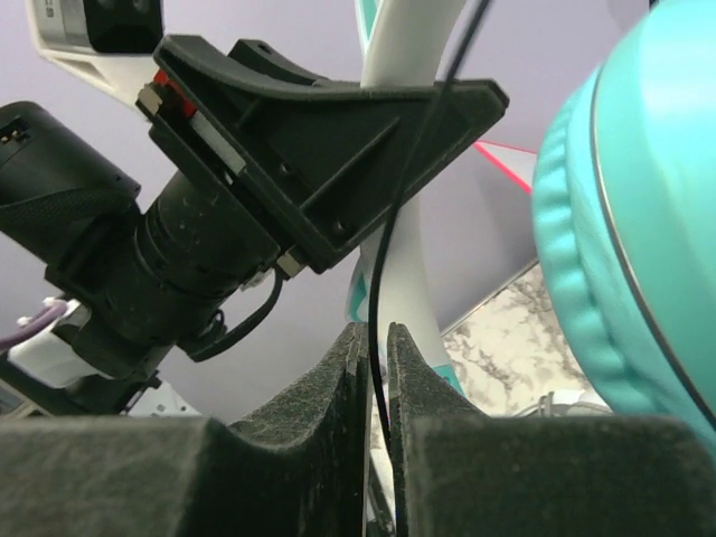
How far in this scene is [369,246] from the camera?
195 mm

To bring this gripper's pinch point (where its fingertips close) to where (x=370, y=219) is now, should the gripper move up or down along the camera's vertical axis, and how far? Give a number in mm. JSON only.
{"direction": "up", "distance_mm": 38}

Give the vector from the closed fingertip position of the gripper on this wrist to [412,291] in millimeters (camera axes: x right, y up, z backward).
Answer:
(16, 10, -51)

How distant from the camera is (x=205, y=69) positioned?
0.172m

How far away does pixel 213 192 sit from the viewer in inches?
7.43

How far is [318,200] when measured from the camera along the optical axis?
18.2 centimetres

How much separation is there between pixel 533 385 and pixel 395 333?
57.0cm

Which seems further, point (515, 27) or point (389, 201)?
point (515, 27)

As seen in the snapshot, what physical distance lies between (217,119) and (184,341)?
134mm

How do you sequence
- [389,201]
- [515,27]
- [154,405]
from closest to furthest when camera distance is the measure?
[389,201] → [154,405] → [515,27]

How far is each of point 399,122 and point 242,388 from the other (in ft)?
2.475

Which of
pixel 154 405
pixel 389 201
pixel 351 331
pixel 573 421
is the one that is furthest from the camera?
pixel 154 405

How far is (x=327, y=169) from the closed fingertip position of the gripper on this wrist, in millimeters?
68

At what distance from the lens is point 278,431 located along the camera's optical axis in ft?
0.232

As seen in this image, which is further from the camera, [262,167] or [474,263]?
[474,263]

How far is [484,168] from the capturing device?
2.579 ft

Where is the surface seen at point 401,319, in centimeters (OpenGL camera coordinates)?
(1.8, -2.1, -19.9)

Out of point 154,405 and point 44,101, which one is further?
point 44,101

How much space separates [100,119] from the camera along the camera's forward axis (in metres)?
0.630

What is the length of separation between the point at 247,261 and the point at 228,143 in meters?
0.059

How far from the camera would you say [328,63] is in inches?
26.66

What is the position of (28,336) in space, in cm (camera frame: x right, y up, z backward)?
(-26.9, -5.6, -41.6)

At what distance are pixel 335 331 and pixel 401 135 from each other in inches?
27.21

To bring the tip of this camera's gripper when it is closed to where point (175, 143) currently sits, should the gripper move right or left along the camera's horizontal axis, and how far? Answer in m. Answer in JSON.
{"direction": "left", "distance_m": 0.074}

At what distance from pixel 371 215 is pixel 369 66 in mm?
53

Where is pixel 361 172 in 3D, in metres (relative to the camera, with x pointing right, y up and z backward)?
(0.002, 0.035, -0.179)

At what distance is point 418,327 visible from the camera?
201 millimetres
